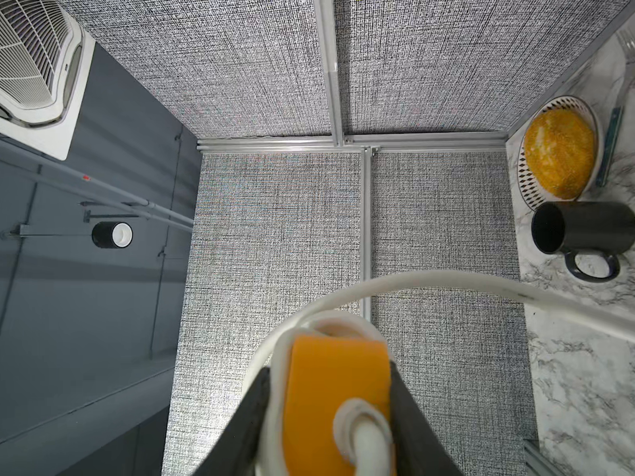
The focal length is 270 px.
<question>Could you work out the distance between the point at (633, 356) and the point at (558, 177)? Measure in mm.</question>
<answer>274 millimetres.</answer>
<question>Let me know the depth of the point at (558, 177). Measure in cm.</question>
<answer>44.7 centimetres.</answer>
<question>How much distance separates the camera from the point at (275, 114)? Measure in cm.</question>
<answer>75.6 centimetres.</answer>
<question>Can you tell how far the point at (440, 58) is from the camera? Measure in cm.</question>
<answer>54.8 centimetres.</answer>
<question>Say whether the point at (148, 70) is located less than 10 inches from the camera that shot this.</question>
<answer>No.</answer>
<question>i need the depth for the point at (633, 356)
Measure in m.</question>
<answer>0.377 metres.</answer>
